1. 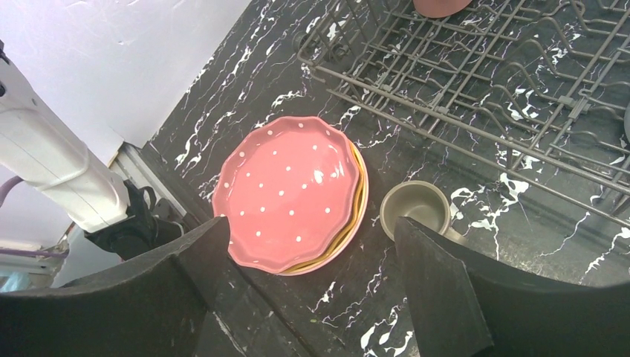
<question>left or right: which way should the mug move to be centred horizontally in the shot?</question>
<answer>left</answer>
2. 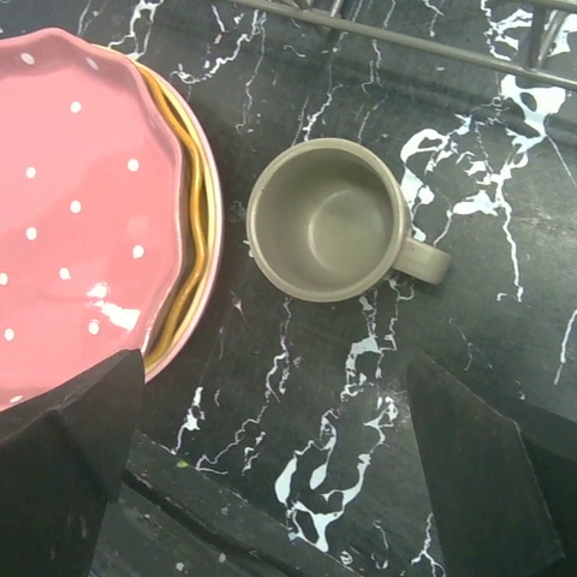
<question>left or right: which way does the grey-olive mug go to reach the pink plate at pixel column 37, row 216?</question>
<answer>left</answer>
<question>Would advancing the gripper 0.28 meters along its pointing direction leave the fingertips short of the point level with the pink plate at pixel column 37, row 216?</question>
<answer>no</answer>
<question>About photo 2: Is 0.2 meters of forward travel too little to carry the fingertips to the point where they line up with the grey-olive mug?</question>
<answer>no</answer>
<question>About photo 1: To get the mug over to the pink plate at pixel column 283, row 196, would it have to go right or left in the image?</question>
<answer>left</answer>
